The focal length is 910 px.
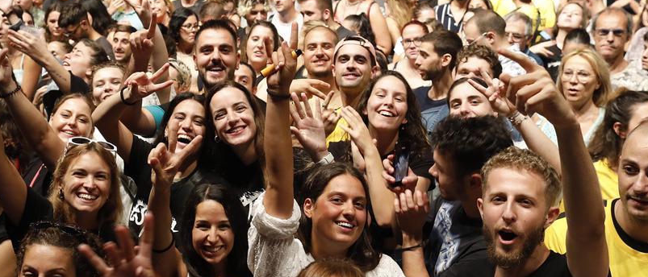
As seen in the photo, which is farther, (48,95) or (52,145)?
(48,95)

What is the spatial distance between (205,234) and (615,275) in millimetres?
1431

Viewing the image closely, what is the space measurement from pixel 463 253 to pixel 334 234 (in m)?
0.52

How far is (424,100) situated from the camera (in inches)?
222

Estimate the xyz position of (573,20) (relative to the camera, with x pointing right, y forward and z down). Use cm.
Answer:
(205, 762, -97)

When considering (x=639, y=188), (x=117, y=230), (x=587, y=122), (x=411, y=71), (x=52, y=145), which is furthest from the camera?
(x=411, y=71)

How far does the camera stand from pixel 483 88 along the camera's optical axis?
3.02m

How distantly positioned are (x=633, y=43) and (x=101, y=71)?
4.58m

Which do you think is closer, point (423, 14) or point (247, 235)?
point (247, 235)

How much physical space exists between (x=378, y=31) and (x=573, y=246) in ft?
16.9

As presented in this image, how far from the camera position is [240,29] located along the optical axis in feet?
25.7

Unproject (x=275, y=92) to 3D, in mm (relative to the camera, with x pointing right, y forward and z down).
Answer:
(-179, 3346, -171)

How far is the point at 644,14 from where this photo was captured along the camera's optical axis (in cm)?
775

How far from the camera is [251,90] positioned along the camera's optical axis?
18.1ft

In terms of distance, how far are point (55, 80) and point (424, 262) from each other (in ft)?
8.29

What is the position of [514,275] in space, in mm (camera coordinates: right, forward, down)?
(602, 2927, 436)

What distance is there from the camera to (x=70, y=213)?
3.62 meters

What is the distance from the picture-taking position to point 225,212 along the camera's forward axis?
11.2ft

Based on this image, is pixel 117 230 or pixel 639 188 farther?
pixel 639 188

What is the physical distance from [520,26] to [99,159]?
4.20 m

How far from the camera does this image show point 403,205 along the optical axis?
347cm

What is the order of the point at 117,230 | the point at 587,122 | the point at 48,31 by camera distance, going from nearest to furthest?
the point at 117,230
the point at 587,122
the point at 48,31

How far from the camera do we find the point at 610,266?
3080 millimetres
